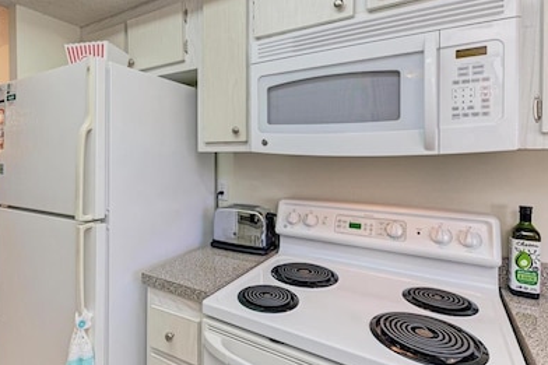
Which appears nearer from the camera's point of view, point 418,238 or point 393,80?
point 393,80

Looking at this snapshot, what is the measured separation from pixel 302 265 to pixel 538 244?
2.42 feet

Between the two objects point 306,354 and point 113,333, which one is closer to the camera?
point 306,354

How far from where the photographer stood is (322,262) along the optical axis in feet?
4.85

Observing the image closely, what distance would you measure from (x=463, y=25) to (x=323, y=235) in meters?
0.86

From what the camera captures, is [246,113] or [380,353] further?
[246,113]

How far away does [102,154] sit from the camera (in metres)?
1.11

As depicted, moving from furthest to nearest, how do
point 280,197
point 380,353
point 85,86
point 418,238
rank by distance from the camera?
point 280,197
point 418,238
point 85,86
point 380,353

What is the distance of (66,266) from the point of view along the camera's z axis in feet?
3.79

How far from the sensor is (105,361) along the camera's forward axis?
1189 millimetres

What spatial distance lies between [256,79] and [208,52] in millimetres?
276

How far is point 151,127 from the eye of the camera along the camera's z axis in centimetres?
131

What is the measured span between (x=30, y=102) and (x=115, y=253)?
720 millimetres

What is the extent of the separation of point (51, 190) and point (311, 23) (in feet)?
3.79

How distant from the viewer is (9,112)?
128 cm

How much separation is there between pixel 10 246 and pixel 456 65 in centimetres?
179

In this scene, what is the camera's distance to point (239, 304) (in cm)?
106

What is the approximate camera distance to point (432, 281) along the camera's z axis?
4.38 feet

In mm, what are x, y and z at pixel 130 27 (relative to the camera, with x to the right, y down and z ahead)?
(-770, -830, 1624)

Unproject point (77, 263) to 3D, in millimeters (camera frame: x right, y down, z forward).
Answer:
(-691, 281, 1101)

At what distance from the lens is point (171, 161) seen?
1.44 m

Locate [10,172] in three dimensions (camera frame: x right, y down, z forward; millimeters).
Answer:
(-1153, -40, 1293)

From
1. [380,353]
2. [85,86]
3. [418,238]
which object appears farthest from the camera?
[418,238]
